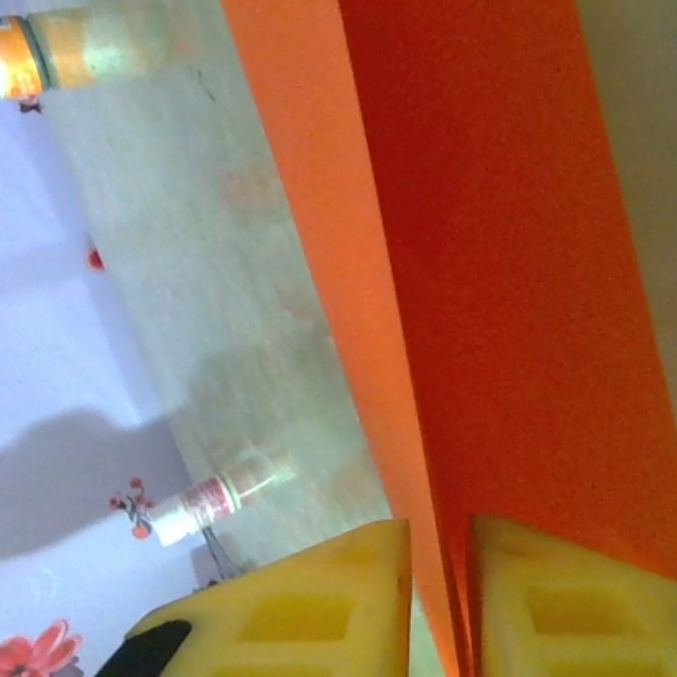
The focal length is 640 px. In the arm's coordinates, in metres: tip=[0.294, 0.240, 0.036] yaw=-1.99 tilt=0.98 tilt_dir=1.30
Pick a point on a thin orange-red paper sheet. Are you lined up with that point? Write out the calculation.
Thin orange-red paper sheet: pixel (406, 32)
Where the gripper would land, going straight down: (561, 472)
Offset right in the picture ≈ -0.023 m
Offset up in the picture ≈ 0.065 m
Picture right, in the arm's axes = (cos(yaw), sin(yaw)) = (cos(-1.99), sin(-1.99)) = (-0.407, -0.913)
Picture up, in the arm's axes = (-sin(yaw), cos(yaw)) = (0.913, -0.407)
Move = offset right × picture right + offset up × picture up = -0.023 × (-0.407, -0.913) + 0.065 × (0.913, -0.407) = (0.069, -0.005) m
New position = tip + move = (0.294, 0.240) + (0.069, -0.005) = (0.363, 0.235) m
Distance to move = √(0.069² + (-0.005)²) = 0.069 m
Lined up (within 0.02 m)? 0.069 ≥ 0.02, so no
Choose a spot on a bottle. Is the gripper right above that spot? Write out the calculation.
Bottle: pixel (186, 513)
Where the gripper would land, going straight down: (561, 472)
Offset right in the picture ≈ -0.282 m
Offset up in the picture ≈ -0.262 m
Picture right, in the arm's axes = (cos(yaw), sin(yaw)) = (cos(-1.99), sin(-1.99)) = (-0.407, -0.913)
Picture up, in the arm's axes = (-sin(yaw), cos(yaw)) = (0.913, -0.407)
Move = offset right × picture right + offset up × picture up = -0.282 × (-0.407, -0.913) + (-0.262) × (0.913, -0.407) = (-0.124, 0.364) m
New position = tip + move = (0.294, 0.240) + (-0.124, 0.364) = (0.170, 0.604) m
Distance to move = √((-0.124)² + 0.364²) = 0.385 m
Lined up (within 0.02 m)? 0.385 ≥ 0.02, so no
